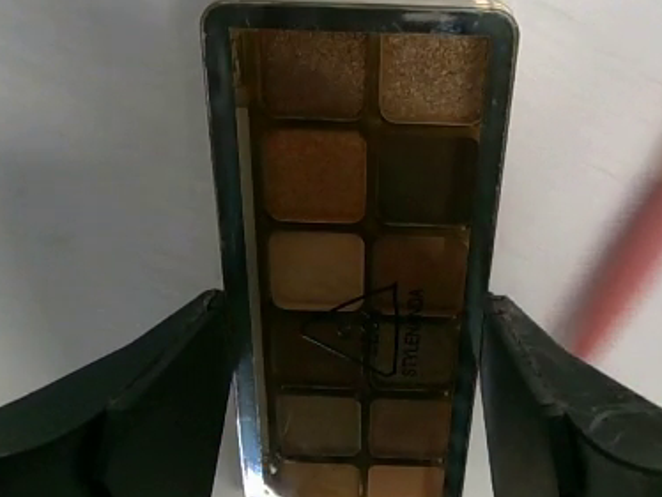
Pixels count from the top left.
- Please determine how far apart the point at (346, 188) and the brown eyeshadow palette located at (356, 259) are. Give it in centimeters.
- approximately 1.5 centimeters
- is the point at (462, 30) more distant from the lens than the point at (583, 137)
Write 1 for yes and 0 for no.
- 0
- I'd like the distance from the camera to the brown eyeshadow palette located at (356, 259). Give it in centimeters.
- approximately 13.9 centimeters
- the point at (540, 253) or the point at (549, 84) nearer to camera
- the point at (549, 84)
- Is the point at (30, 98) nearer than 8 centimeters to the camera or not? Write 1 for yes and 0 for no.
- 0
- How far apart are the point at (30, 98) and the point at (549, 84) in real space, point to point? Give it in centimeters.
- approximately 10.1 centimeters
- Along the viewing direction, how far away is the point at (346, 188)? Give it in centimeters.
- approximately 13.2 centimeters
- In this photo, does the point at (36, 177) lie less than 10 centimeters from the point the shot was taken from? Write 1 for yes and 0 for no.
- 0
